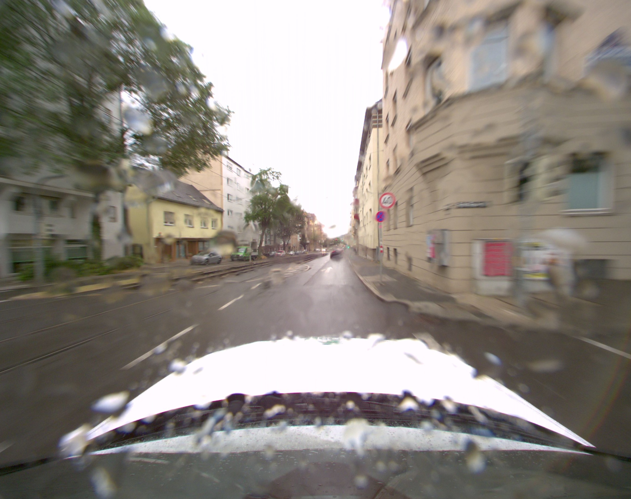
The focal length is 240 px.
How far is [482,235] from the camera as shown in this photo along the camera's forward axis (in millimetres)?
6517

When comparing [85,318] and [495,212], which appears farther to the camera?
[495,212]

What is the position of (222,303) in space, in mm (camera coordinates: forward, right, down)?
(6639, -2733, 1535)

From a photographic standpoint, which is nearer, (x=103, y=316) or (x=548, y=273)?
(x=103, y=316)

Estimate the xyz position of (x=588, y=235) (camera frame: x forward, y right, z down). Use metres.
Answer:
(6.26, 7.12, -0.34)

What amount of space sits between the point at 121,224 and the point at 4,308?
17614mm

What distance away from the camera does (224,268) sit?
20.6 meters

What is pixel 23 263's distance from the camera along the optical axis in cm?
1497

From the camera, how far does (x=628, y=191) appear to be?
6118mm

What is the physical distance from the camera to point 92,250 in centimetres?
1884

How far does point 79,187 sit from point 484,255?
2479 cm

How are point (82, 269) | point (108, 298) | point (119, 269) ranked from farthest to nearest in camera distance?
point (119, 269)
point (82, 269)
point (108, 298)

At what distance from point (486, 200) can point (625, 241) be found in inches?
143

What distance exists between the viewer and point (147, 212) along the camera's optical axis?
24.6 m

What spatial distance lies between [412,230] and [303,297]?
6.09 m

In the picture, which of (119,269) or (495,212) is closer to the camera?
(495,212)

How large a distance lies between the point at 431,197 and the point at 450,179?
120cm

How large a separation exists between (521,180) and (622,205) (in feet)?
13.4

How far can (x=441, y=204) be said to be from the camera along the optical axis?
7349 mm

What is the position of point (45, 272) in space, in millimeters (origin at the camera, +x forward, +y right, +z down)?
(12975, -15070, 1298)

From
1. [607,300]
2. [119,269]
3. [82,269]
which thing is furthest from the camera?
[119,269]

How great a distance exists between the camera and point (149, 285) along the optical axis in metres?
11.2

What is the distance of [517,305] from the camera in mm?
4849
